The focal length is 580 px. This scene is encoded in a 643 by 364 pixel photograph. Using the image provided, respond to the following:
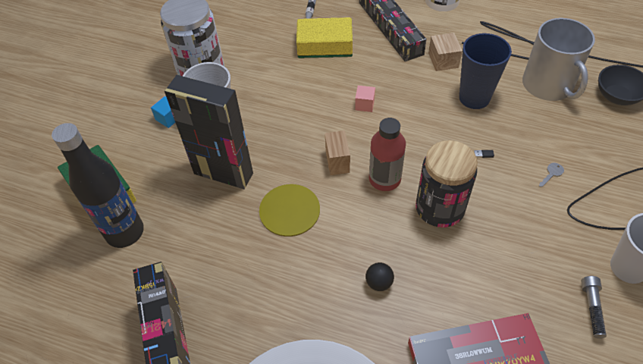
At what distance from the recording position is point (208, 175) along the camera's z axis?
92.8cm

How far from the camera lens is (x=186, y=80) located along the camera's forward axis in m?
0.799

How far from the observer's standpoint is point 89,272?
2.776ft

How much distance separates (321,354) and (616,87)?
2.305 feet

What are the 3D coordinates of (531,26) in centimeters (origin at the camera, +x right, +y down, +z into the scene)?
(40.9, -30.3, 112.5)

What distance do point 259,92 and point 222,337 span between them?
456 mm

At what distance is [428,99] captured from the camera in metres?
1.022

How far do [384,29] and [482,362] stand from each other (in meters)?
0.652

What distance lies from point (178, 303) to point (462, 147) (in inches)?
17.67

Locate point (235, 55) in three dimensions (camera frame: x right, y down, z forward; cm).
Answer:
(-16.4, -24.1, 110.5)

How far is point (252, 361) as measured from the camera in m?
0.744

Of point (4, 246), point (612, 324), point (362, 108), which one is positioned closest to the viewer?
point (612, 324)

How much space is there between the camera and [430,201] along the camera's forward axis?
2.700 ft

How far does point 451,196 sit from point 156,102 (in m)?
0.526

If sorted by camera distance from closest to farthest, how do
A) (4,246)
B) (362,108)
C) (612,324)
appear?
(612,324) → (4,246) → (362,108)

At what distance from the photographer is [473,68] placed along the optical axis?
3.036 ft

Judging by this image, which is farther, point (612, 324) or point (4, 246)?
point (4, 246)

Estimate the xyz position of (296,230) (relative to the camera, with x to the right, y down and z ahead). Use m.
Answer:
(-0.037, 0.073, 0.870)

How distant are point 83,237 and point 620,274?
78.3cm

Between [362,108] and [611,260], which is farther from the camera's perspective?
[362,108]

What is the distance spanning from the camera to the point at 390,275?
789mm

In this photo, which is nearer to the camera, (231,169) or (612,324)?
(612,324)

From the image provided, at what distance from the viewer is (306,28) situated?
1.083 m
